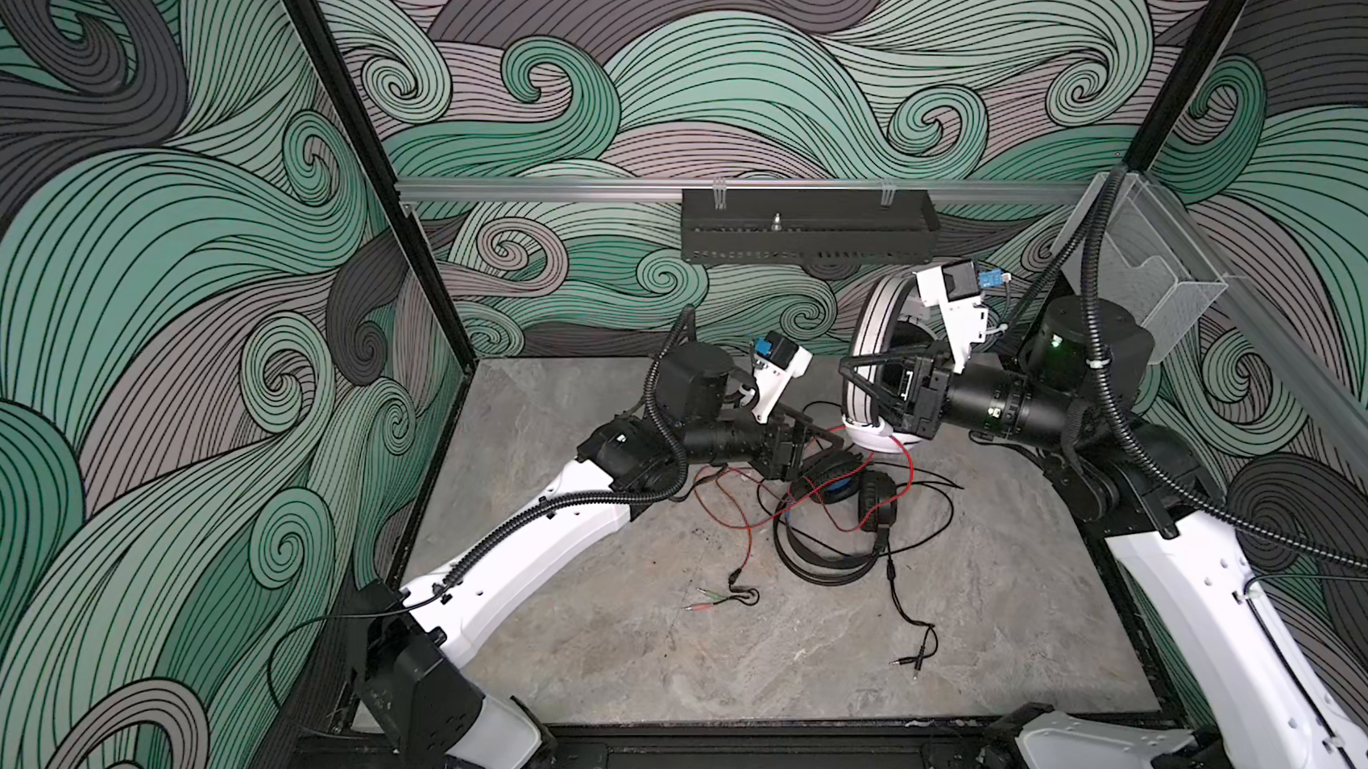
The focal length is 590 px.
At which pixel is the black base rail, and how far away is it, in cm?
(846, 758), 76.6 cm
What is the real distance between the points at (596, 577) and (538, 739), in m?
0.32
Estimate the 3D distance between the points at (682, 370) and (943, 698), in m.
0.63
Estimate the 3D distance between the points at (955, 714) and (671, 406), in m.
0.61
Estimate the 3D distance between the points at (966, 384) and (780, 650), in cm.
53.6
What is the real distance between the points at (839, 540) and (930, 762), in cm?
33.5
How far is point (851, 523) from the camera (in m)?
0.99
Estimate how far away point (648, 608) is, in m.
0.90
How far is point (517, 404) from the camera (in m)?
1.17
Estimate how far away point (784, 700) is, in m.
0.81
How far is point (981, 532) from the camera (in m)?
0.99
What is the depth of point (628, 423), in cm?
56.3
